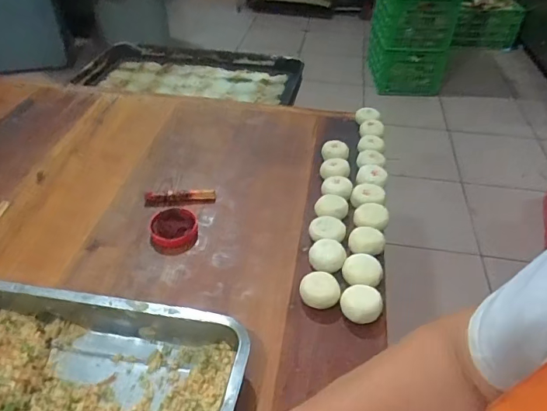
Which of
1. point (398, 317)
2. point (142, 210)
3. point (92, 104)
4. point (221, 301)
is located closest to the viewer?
point (221, 301)

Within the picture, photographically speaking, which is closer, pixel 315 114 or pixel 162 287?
pixel 162 287

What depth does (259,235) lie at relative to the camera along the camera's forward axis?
26.43 inches

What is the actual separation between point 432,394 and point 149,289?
35.4 centimetres

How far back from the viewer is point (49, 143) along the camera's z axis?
80.3 centimetres

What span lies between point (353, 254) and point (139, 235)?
0.309 metres

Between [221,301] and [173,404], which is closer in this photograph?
[173,404]

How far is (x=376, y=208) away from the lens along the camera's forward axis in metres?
0.663

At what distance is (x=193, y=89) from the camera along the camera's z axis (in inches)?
49.16

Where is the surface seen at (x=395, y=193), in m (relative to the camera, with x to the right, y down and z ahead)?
(0.488, -0.051, 1.782)

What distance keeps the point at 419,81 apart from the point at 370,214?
5.459 feet

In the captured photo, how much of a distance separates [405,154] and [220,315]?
1524 millimetres

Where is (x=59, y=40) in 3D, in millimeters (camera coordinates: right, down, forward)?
(-1016, -785, 2076)

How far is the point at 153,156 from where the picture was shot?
0.778 meters

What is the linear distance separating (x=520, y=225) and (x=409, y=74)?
0.856m

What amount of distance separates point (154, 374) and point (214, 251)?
18.8 cm

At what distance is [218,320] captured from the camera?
0.497 meters

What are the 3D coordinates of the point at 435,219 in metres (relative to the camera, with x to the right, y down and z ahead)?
(0.636, 0.054, 1.744)

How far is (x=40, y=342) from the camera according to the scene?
0.495 meters

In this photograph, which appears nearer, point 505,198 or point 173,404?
point 173,404

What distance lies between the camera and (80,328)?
0.520 m

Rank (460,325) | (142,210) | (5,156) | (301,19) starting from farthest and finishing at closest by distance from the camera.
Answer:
(301,19) > (5,156) > (142,210) > (460,325)

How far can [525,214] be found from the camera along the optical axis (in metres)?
1.646
